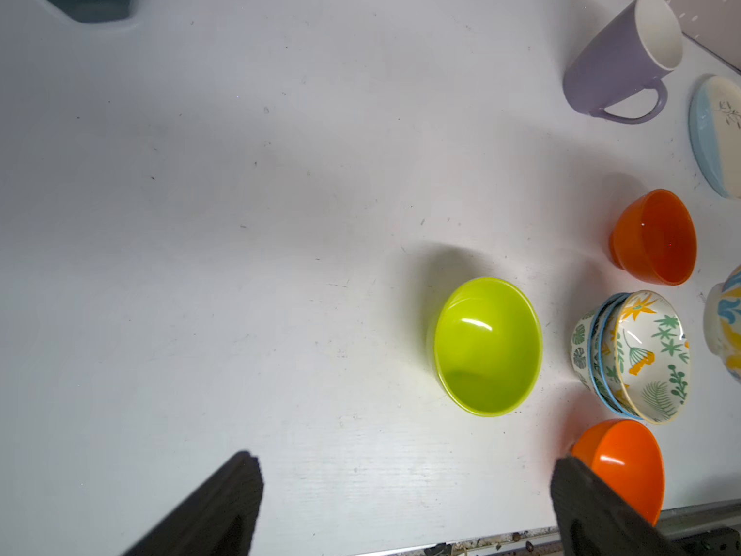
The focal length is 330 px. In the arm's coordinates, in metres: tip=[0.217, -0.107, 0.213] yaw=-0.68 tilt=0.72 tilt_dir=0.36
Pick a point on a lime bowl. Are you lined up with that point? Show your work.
Lime bowl: pixel (486, 347)
Going straight down, the gripper lands at: (314, 378)
Gap right in the image ≈ 0.162 m
Gap up in the image ≈ 0.022 m
Image right, in the arm's axes = (cos(yaw), sin(yaw)) = (cos(-0.68), sin(-0.68)) = (0.778, -0.629)
Image up, in the arm's axes = (-sin(yaw), cos(yaw)) = (0.629, 0.778)
Move = gap right * image right + gap up * image up = 0.162 * (0.778, -0.629) + 0.022 * (0.629, 0.778) = (0.140, -0.085) m
New position = tip + move = (0.217, -0.107) + (0.140, -0.085) = (0.357, -0.192) m
Distance to move = sqrt(0.140^2 + (-0.085)^2) = 0.164 m
Lined up (within 0.02 m)? 0.164 >= 0.02, so no
